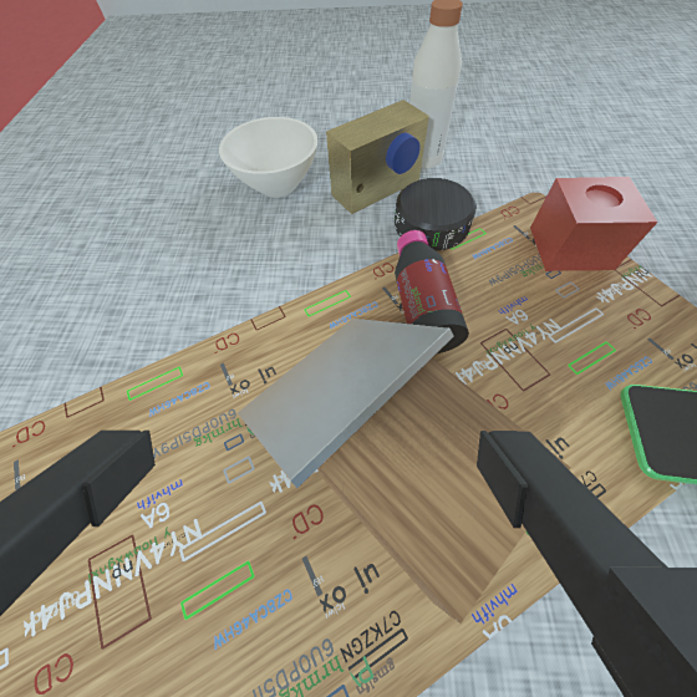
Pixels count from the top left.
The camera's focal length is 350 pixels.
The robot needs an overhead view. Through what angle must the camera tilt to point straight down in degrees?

30

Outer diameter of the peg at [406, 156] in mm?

39

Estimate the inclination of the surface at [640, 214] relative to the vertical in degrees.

90

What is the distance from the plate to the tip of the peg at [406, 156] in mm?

12

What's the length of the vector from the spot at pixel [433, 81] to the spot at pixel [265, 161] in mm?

217

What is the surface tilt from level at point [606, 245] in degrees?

90

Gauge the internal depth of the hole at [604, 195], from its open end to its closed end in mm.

6

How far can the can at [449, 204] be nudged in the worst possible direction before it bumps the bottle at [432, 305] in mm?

8

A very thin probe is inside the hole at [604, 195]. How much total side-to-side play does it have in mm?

33

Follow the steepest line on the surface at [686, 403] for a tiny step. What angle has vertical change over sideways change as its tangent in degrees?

0

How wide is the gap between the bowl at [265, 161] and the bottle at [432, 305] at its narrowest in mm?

141

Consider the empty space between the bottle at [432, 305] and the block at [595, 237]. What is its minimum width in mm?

112

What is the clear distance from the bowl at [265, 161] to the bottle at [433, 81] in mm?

117

